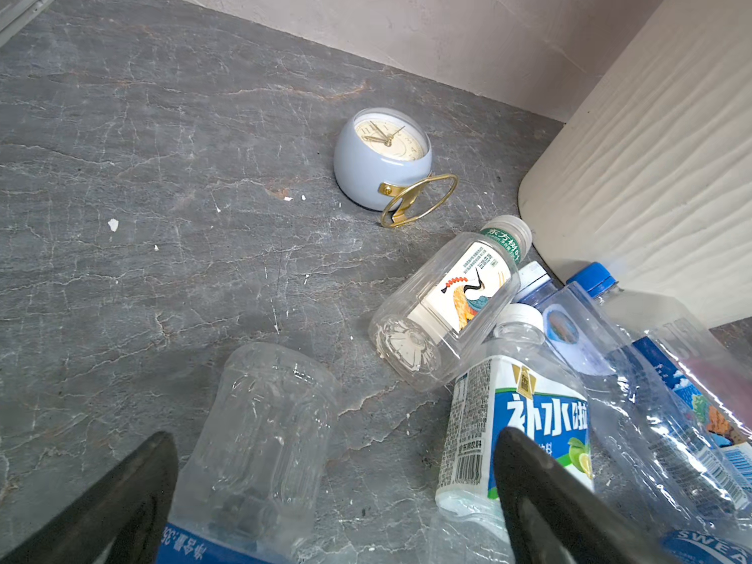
Sorting by position in the frame with the highest in the image listed first, which of the alarm clock or the bottle at <433, 320> comes first?
=> The alarm clock
To focus on the bottle at <433, 320> instead of the alarm clock, should a photographer set the lens farther or nearer?
=> Nearer
If you crop this photo a little at a time from the top edge, which of the bottle at <433, 320> or the alarm clock gets cut off first?
=> The alarm clock
